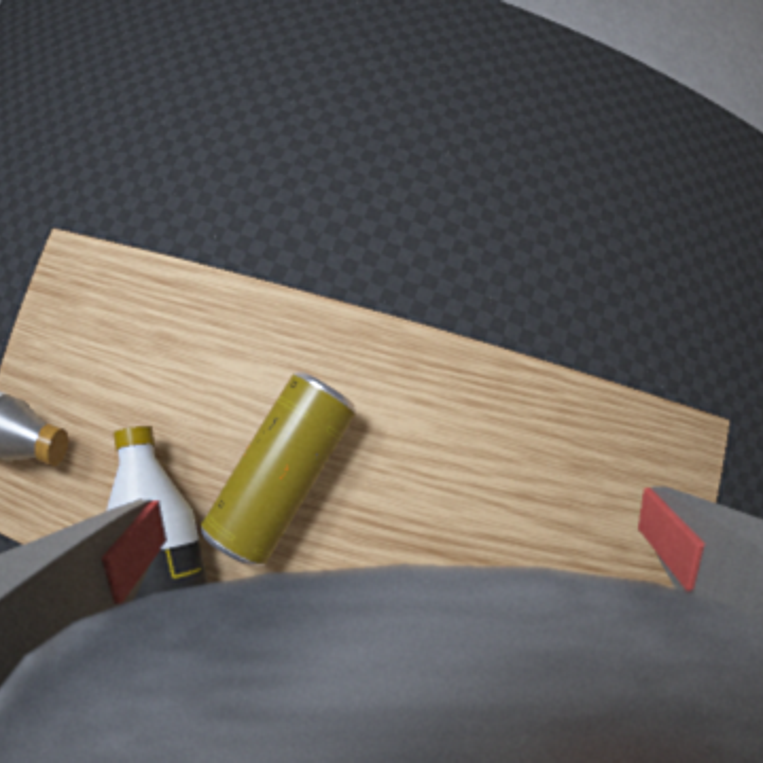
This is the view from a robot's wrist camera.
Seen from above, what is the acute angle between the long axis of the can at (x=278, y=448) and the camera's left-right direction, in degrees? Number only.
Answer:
59
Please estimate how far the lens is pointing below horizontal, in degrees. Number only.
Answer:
80
